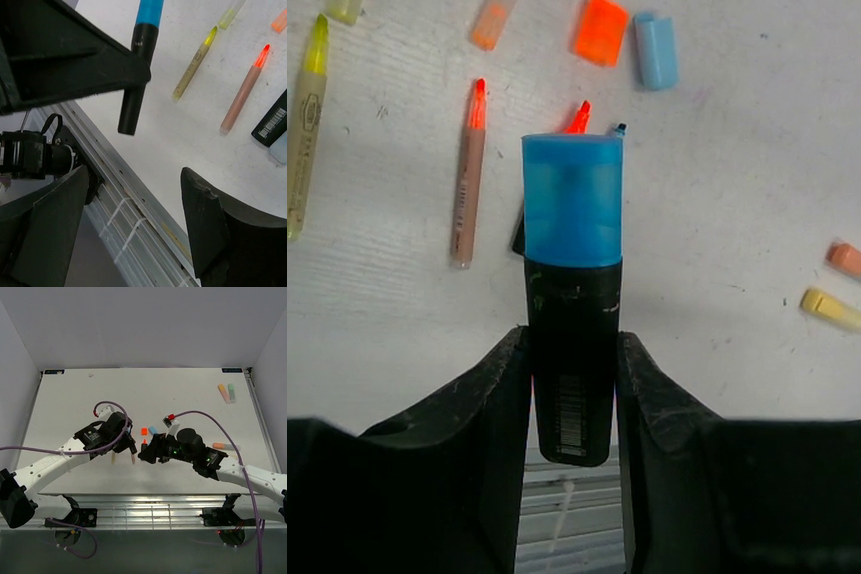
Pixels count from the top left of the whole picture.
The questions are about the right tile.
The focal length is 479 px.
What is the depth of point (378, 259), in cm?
26.6
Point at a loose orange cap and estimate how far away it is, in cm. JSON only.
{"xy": [600, 29], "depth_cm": 27.3}
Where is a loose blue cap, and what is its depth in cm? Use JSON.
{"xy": [656, 50], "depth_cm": 28.8}
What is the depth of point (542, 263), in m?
0.127
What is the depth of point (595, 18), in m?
0.271
